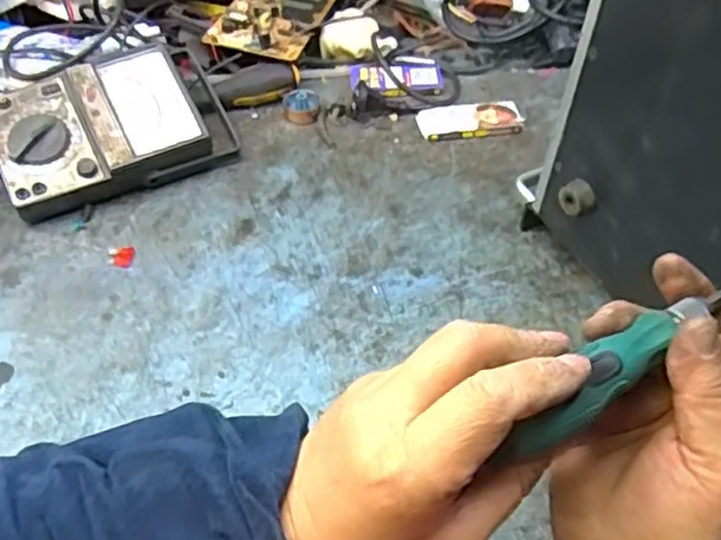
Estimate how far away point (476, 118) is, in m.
0.679
